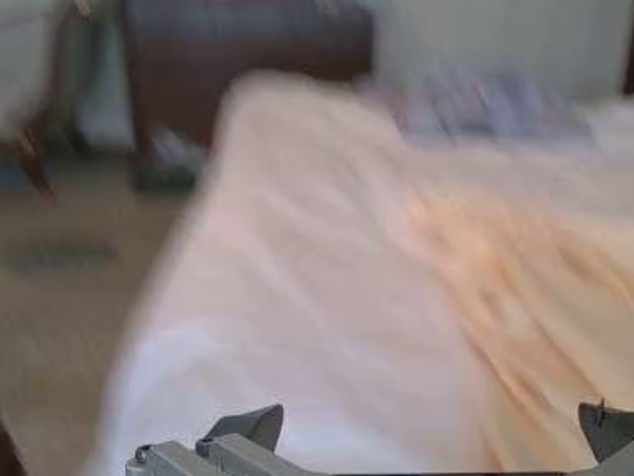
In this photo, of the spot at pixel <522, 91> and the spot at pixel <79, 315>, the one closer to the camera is the spot at pixel <522, 91>.
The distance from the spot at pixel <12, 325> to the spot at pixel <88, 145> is 7 feet.
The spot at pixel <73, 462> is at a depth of 4 feet.
